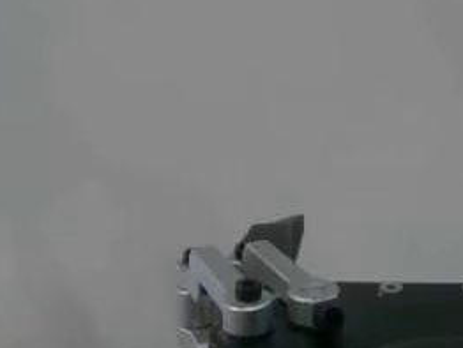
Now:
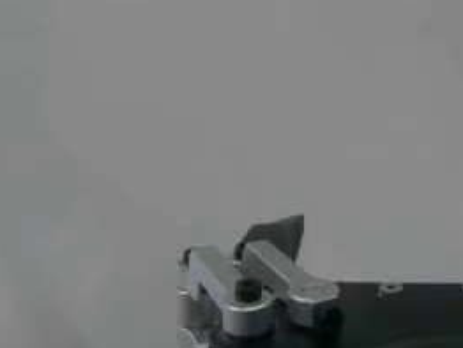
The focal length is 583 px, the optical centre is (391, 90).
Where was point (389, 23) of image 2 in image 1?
[410, 7]
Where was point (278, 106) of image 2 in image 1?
[299, 89]
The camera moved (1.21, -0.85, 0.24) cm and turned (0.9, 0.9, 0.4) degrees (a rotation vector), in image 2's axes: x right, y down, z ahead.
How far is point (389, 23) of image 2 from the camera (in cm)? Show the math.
Same point in image 1: (410, 7)
Lens distortion: small
With the camera's turn undone = (410, 7) rotated by (-0.9, -0.9, -0.4) degrees = (400, 16)
Disparity in x = 400 - 389 = 11 px
Pixels from centre = 400 - 391 = 9 px
Depth = (focal length * move right - pixels from centre * move ahead) / disparity = (583 * 1.21 - 9 * 0.24) / 11 = (705.43 - 2.16) / 11 = 703.27 / 11 = 63.9 cm
